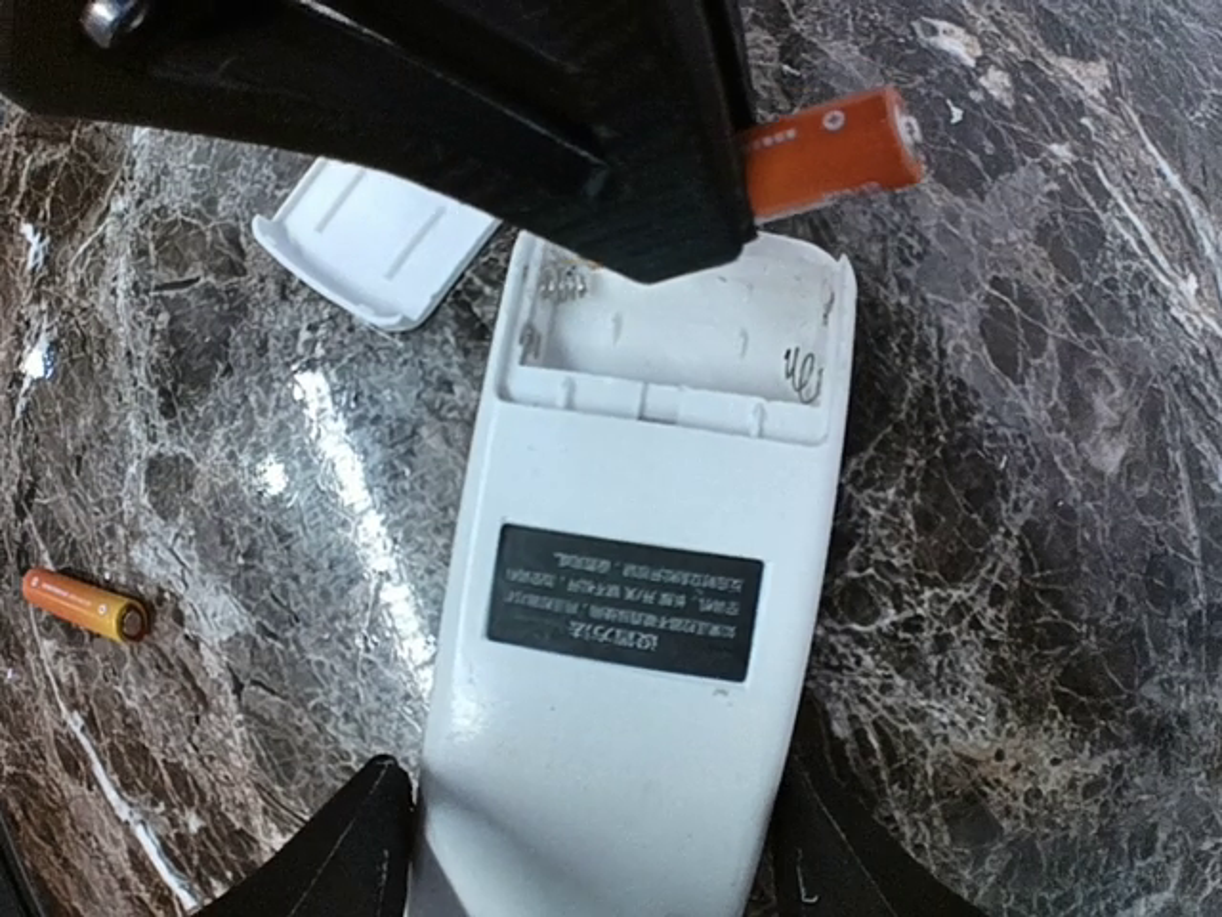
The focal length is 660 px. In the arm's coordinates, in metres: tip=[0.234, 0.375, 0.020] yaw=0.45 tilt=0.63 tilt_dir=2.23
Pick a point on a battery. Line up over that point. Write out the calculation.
Battery: pixel (79, 602)
Going straight down, the gripper lands at: (595, 792)
Error right in the image ≈ -0.119 m
Error up in the image ≈ 0.024 m
Image right, in the arm's axes = (cos(yaw), sin(yaw)) = (cos(0.45), sin(0.45)) = (0.900, 0.435)
Image up, in the arm's axes = (-sin(yaw), cos(yaw)) = (-0.435, 0.900)
Move = error right × image right + error up × image up = -0.119 × (0.900, 0.435) + 0.024 × (-0.435, 0.900) = (-0.118, -0.030) m
New position = tip + move = (0.234, 0.375) + (-0.118, -0.030) = (0.116, 0.345) m
Length of the move = √((-0.118)² + (-0.030)²) = 0.122 m
Lined up before the move (within 0.02 m)? 0.122 ≥ 0.02, so no
